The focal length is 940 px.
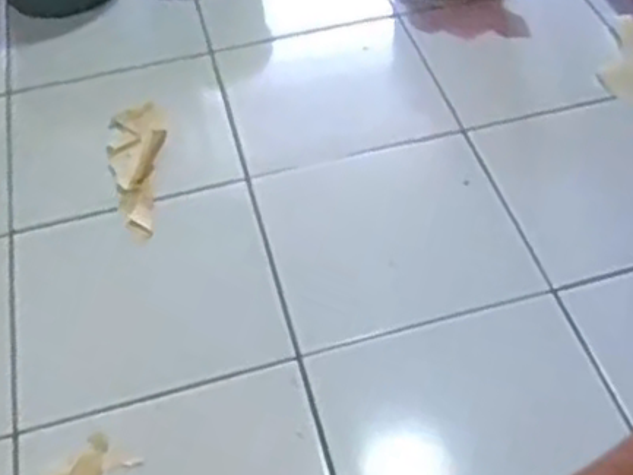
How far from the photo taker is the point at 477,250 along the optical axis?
1159 millimetres

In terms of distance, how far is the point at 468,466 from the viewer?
1.000 metres

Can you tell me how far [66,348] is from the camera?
1118mm

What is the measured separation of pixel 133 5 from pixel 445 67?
56.4cm

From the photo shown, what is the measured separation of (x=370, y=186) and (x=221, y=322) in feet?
0.819

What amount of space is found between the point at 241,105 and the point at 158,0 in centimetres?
22.8

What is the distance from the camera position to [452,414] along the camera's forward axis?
1.005m

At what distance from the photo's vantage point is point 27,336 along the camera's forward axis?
111.2cm

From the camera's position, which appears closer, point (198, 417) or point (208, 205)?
point (198, 417)

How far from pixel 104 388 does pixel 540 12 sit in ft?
2.740

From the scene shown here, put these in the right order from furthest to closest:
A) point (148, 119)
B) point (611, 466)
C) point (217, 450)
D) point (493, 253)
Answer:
point (148, 119) > point (493, 253) > point (217, 450) > point (611, 466)

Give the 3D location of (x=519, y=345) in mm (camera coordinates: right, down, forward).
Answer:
(219, 116, 1002)

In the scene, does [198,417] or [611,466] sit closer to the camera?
[611,466]

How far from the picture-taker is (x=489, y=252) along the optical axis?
45.60 inches

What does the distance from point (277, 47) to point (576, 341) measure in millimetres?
774

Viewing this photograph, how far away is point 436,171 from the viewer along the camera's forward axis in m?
1.188

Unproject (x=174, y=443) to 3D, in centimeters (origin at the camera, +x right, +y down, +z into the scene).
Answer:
(-14.2, 20.8, 97.8)

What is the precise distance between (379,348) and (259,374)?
13.1cm

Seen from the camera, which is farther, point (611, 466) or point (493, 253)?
point (493, 253)

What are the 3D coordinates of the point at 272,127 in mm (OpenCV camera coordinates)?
(-77, -196, 1687)

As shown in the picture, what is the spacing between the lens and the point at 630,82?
126.7 centimetres

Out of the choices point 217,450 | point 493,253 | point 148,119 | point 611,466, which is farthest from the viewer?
point 148,119

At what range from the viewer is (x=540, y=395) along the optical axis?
989mm
